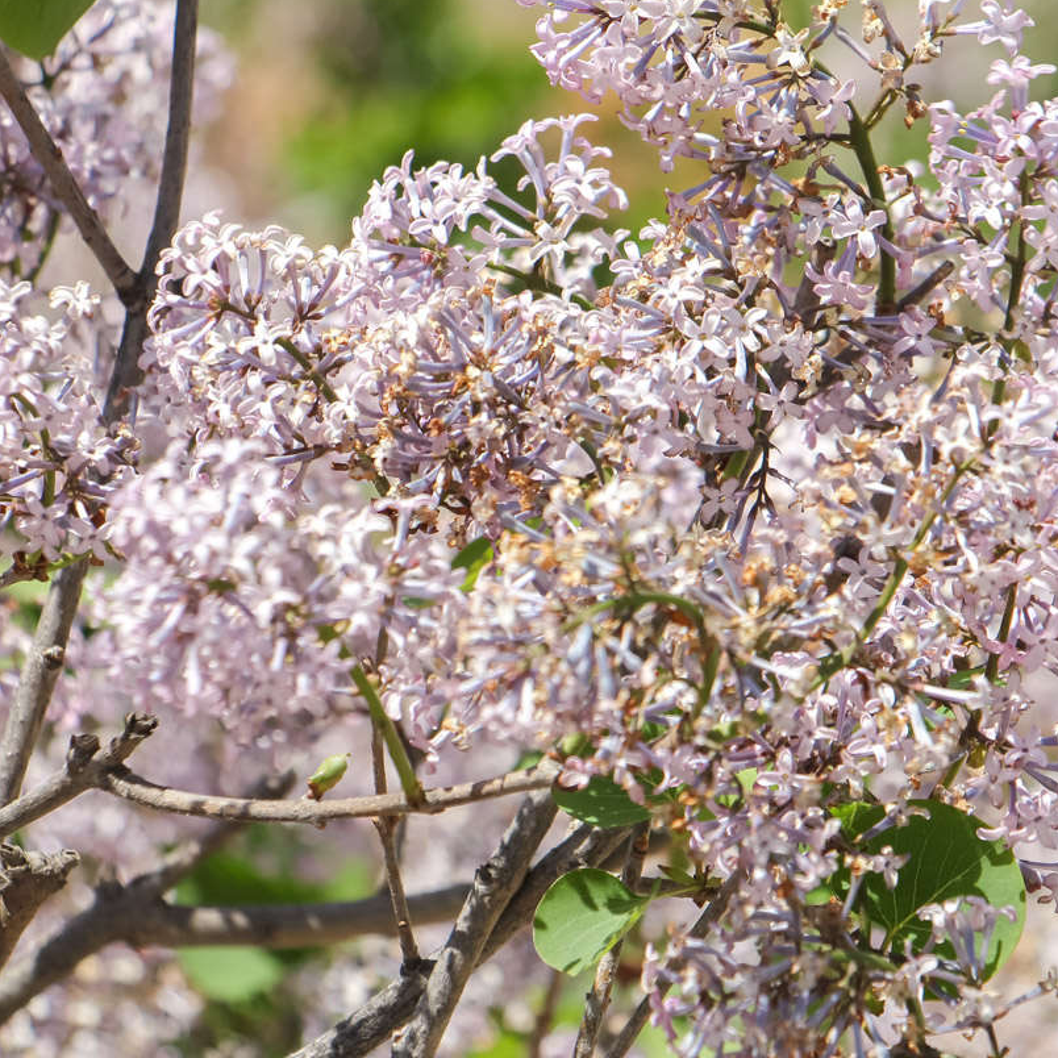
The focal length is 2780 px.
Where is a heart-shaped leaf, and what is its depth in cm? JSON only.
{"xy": [936, 875], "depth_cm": 42.6}
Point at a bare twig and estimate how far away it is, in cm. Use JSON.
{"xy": [178, 82], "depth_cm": 48.2}
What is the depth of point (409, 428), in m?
0.418
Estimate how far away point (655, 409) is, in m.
0.417
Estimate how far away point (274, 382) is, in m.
0.426
